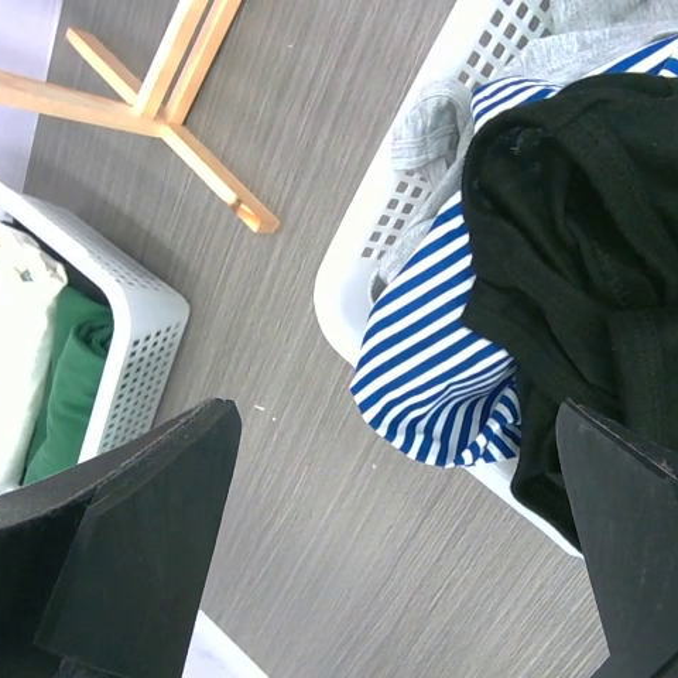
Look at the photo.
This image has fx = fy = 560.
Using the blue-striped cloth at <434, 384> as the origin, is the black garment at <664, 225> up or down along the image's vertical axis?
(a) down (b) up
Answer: (b) up
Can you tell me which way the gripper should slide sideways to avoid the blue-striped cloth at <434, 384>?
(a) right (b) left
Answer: (b) left
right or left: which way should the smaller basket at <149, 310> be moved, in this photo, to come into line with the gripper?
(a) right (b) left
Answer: (a) right
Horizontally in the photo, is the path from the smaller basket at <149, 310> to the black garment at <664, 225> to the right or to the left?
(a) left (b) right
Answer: (b) right
